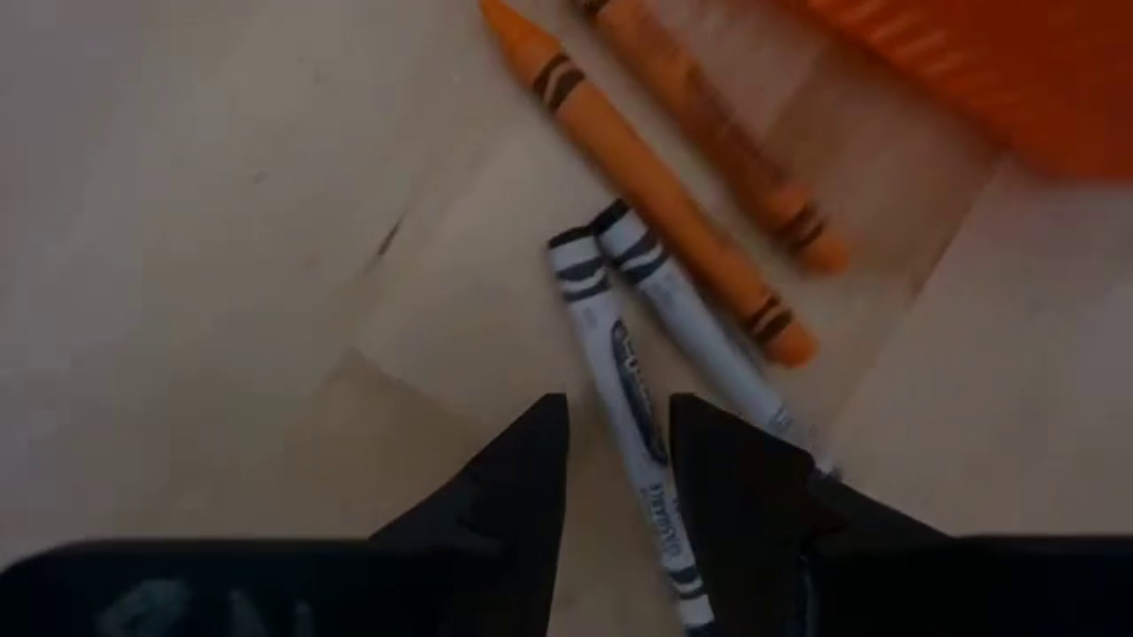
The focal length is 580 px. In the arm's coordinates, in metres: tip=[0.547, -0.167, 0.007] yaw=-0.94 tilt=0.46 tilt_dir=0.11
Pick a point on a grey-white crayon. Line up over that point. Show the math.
Grey-white crayon: at (631, 393)
Going straight down, the gripper lands at: (623, 423)
Error right in the picture ≈ 0.000 m
Error up in the picture ≈ 0.006 m
Picture right, in the arm's axes = (cos(yaw), sin(yaw)) = (cos(-0.94), sin(-0.94)) = (0.590, -0.808)
Picture up, in the arm's axes = (-sin(yaw), cos(yaw)) = (0.808, 0.590)
Move = error right * picture right + error up * picture up = 0.000 * (0.590, -0.808) + 0.006 * (0.808, 0.590) = (0.005, 0.004) m
New position = tip + move = (0.547, -0.167) + (0.005, 0.004) = (0.552, -0.163) m
Length of the move = sqrt(0.005^2 + 0.004^2) = 0.006 m
Lined up already (within 0.02 m)? 0.006 < 0.02, so yes
